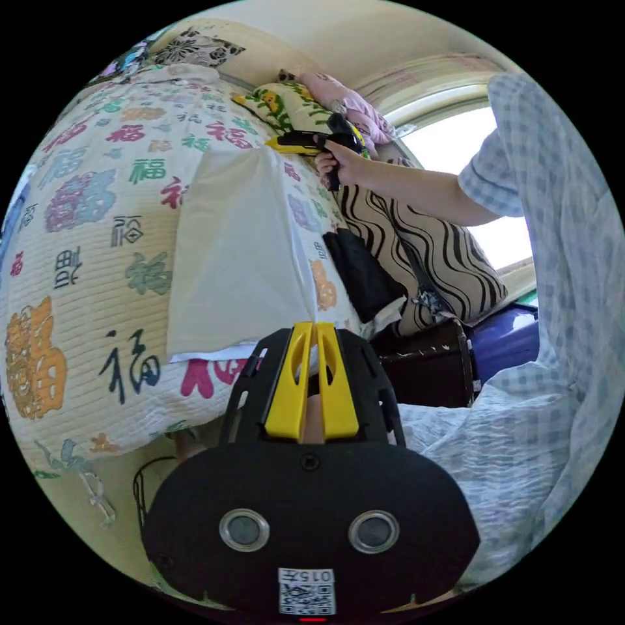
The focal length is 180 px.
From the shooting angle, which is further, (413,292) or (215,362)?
(413,292)

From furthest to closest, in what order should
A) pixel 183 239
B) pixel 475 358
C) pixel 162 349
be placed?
pixel 475 358
pixel 183 239
pixel 162 349

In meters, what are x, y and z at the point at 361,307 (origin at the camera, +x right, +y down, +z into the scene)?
(0.182, -0.043, 0.687)

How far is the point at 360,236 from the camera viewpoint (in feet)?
3.021

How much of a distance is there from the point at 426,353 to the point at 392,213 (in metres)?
0.753

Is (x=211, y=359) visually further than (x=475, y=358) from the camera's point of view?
No

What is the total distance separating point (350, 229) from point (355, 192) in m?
0.240

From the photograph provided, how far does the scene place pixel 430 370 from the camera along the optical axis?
0.565 meters

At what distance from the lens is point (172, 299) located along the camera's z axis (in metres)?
0.245

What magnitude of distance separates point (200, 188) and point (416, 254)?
37.63 inches

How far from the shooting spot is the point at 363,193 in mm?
893

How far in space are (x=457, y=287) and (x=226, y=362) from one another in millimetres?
973

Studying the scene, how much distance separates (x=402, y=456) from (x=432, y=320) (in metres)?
0.983

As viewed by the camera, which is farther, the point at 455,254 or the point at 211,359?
the point at 455,254

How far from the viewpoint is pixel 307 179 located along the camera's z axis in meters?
0.780

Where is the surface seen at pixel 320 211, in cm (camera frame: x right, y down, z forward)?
(3.0, -48.7, 75.4)

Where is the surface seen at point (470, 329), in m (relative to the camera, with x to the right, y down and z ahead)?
(0.769, 0.051, 0.704)

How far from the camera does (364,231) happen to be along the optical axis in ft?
2.981

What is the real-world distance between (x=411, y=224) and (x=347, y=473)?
41.57 inches

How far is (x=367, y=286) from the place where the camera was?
693mm

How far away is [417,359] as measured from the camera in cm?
59.5

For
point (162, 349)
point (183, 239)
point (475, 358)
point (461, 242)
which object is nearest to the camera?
point (162, 349)

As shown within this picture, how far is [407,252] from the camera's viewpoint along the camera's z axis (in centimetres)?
87.4
